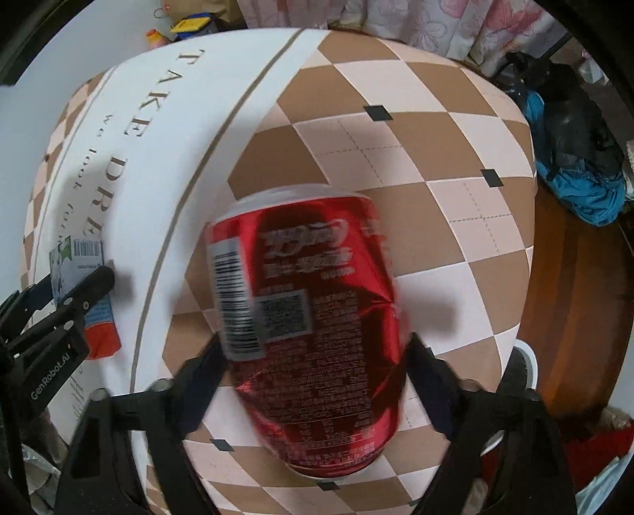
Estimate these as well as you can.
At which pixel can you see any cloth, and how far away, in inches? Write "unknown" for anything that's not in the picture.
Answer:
(396, 139), 5.0 in
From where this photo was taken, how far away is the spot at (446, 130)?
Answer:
4.9 in
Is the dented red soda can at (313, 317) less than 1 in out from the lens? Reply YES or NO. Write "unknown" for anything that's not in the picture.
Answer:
NO
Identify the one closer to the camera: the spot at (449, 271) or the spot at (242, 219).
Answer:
The spot at (242, 219)
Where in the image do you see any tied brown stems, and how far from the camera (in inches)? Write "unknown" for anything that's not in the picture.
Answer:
unknown
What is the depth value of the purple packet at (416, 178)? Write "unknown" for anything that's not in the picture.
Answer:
unknown
